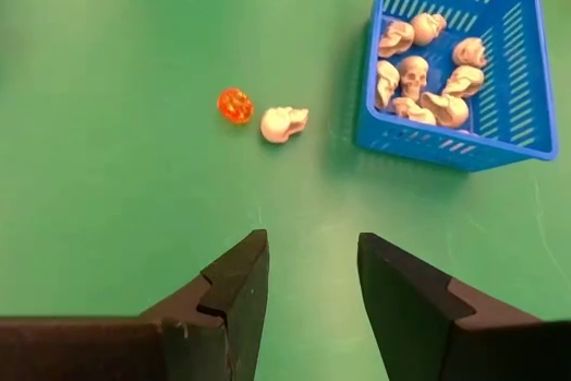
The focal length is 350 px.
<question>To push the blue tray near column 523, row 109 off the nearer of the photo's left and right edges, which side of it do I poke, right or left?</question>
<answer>left</answer>
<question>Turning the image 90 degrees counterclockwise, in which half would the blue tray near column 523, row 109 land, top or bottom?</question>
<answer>top</answer>
